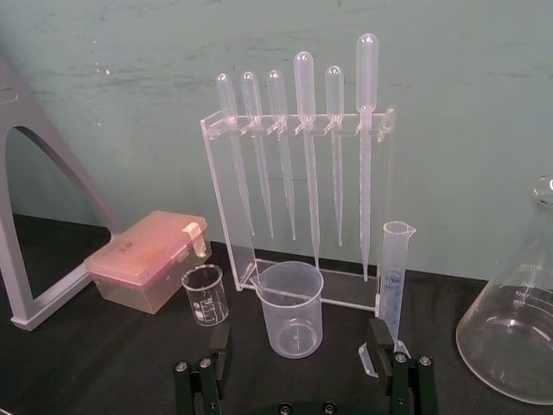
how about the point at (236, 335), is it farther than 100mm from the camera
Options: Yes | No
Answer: Yes
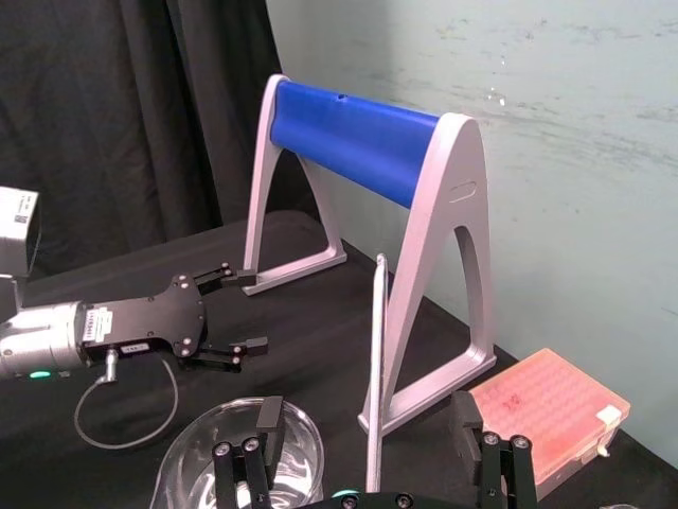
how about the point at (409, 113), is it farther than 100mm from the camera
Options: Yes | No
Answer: Yes
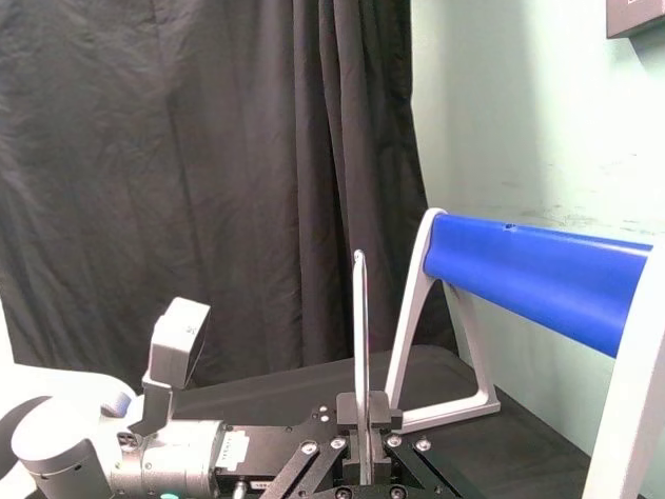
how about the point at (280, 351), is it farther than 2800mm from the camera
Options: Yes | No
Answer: No
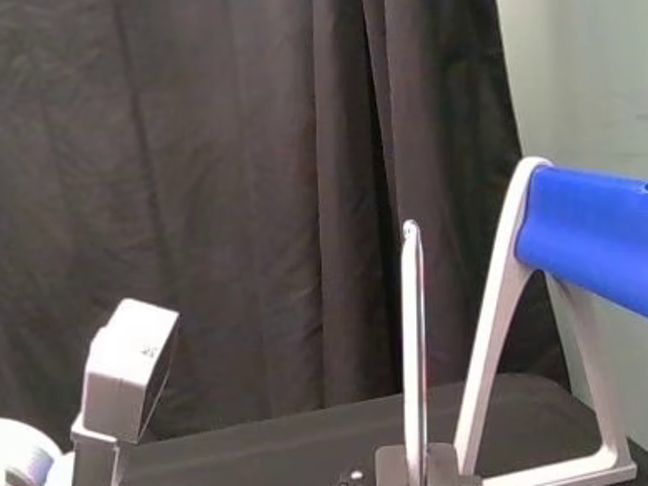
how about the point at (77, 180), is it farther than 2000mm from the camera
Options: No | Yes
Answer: No
